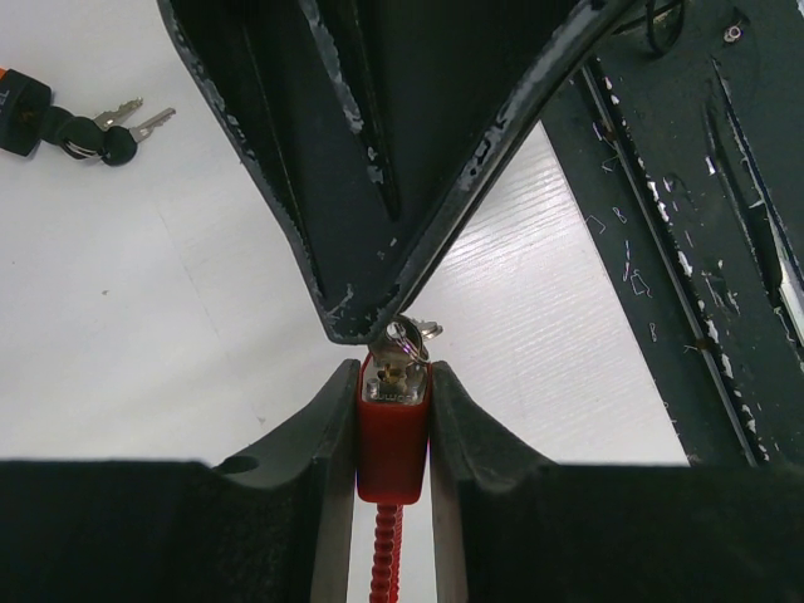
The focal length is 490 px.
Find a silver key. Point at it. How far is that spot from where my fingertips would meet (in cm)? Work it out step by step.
Where the fingertips would meet: at (392, 368), depth ≈ 14.9 cm
Silver key: at (109, 118), depth ≈ 29.8 cm
Forward = object depth - fingertip depth = 29.8 - 14.9 = 14.9 cm
Right of the fingertips ≈ -17.8 cm
Down from the fingertips ≈ -13.5 cm
Distance = √(forward² + right² + down²) = √(14.9² + (-17.8)² + (-13.5)²) = 26.9 cm
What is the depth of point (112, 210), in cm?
30.7
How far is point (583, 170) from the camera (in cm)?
31.5
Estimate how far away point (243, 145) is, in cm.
8.8
